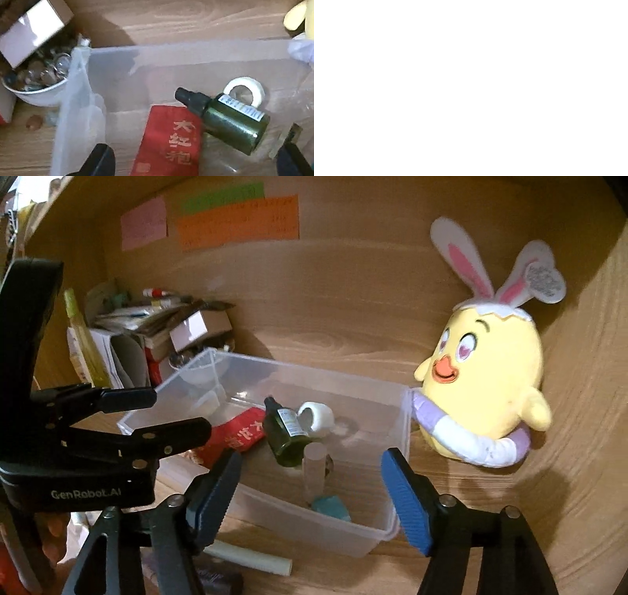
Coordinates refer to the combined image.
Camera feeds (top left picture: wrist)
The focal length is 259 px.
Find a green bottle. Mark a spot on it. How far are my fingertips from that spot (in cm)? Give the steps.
Where the fingertips would meet: pixel (195, 147), depth: about 13.1 cm
Green bottle: pixel (233, 121), depth: about 22.0 cm
Forward = object depth - fingertip depth = 22.0 - 13.1 = 8.9 cm
Right of the fingertips: about 3.2 cm
Down from the fingertips: about 0.1 cm
Straight-line distance = sqrt(forward^2 + right^2 + down^2) = sqrt(8.9^2 + 3.2^2 + 0.1^2) = 9.5 cm
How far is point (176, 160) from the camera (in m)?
0.211
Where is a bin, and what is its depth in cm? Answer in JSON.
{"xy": [78, 98], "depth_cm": 20.1}
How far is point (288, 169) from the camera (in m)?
0.100
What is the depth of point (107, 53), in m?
0.225
